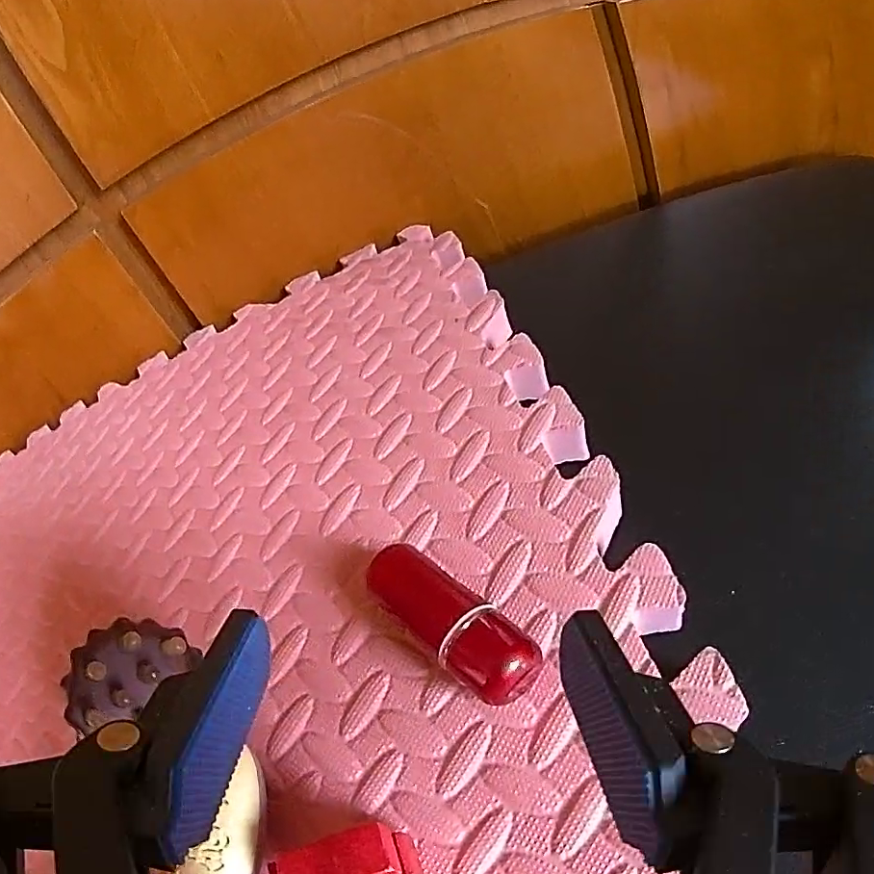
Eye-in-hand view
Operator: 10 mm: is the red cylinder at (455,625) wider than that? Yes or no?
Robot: yes
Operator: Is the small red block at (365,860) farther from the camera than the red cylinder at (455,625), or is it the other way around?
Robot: the red cylinder
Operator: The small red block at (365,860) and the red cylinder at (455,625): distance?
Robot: 78 mm
